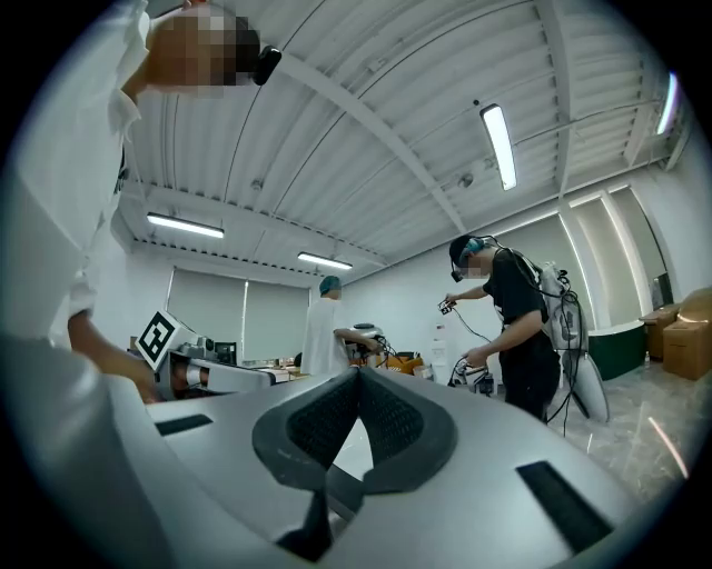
**Question:** farther from camera: the spot at pixel <442, 283> or the spot at pixel <472, 199>?
**Answer:** spot at pixel <442, 283>

**Question:** How much distance separates the camera from the spot at pixel <497, 210>, in feet? Digits only.
**Answer:** 7.4

**Question:** Not the pixel distance, the real one: how far is the spot at pixel <472, 199> from the spot at pixel <258, 326>, in feet? Digits only.
**Answer:** 16.7

**Question:** Say whether the spot at pixel <300, 278> is located less than 8 feet from the camera that shot this. Write 1 for yes and 0 for no.
**Answer:** 0

**Question:** Please tell me the depth of the spot at pixel <386, 236> as seen from the camera. (in feet) Digits only.
**Answer:** 10.3

**Question:** What's the distance from my viewpoint to the spot at pixel <441, 327>, in feet? Digits only.
**Answer:** 9.2

